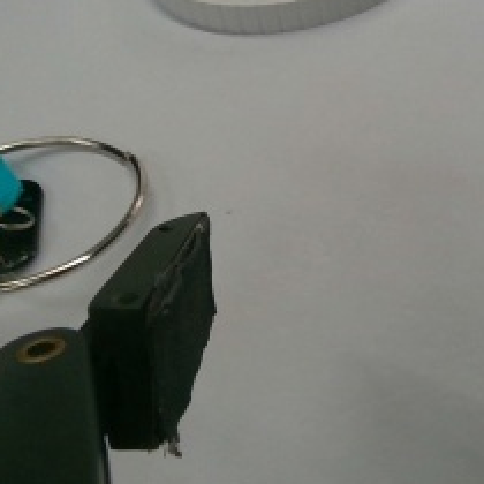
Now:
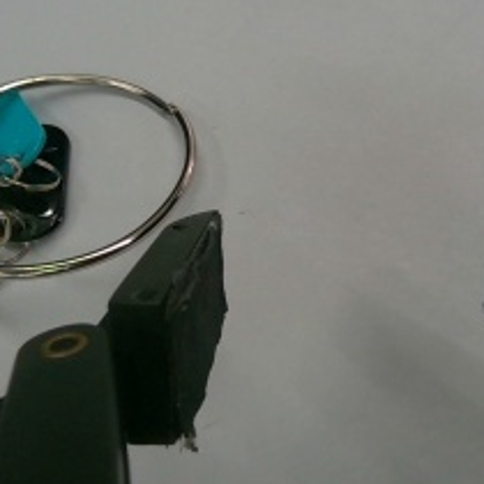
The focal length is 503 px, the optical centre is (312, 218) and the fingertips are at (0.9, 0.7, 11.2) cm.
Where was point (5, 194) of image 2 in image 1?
out of view
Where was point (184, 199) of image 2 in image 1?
[135, 225]
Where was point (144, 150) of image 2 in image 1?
[104, 192]
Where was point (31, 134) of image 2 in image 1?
[9, 188]
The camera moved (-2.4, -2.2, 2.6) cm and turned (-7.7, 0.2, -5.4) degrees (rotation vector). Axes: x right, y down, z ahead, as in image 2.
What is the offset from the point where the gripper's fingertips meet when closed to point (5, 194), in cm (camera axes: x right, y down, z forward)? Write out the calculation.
Match in image 1: out of view, so can't triangulate
Estimated depth ≈ 15.7 cm
Right of the camera = (x − centre x) × depth / focal length = (5 − 312) × 15.7 / 503 = -9.6 cm
Down from the camera = (y − centre y) × depth / focal length = (194 − 218) × 15.7 / 503 = -0.7 cm
From the fingertips = (right, down, depth) − fingertips = (-9.6, -0.7, 15.7) − (0.9, 0.7, 11.2) = (-10.5, -1.4, 4.5) cm
Between the fingers? no
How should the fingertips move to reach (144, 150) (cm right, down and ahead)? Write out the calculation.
Match in image 1: (104, 192)
Lens distortion: small
Without the rotation = (104, 192) rotated by (7.7, -0.2, 5.4) degrees = (105, 103)
Disparity in y = 103 − 150 = -47 px
Pixels from centre = 103 − 218 = -115 px
Depth = (focal length × move down − pixels from centre × move ahead) / disparity = (503 × (-2.2) − (-115) × 2.6) / (-47) = (-1106.6 − (-299)) / (-47) = -807.6 / (-47) = 17.2 cm
Right of the camera = (x − centre x) × depth / focal length = (144 − 312) × 17.2 / 503 = -5.7 cm
Down from the camera = (y − centre y) × depth / focal length = (150 − 218) × 17.2 / 503 = -2.3 cm
From the fingertips = (right, down, depth) − fingertips = (-5.7, -2.3, 17.2) − (0.9, 0.7, 11.2) = (-6.6, -3.0, 6.0) cm
Between the fingers? no
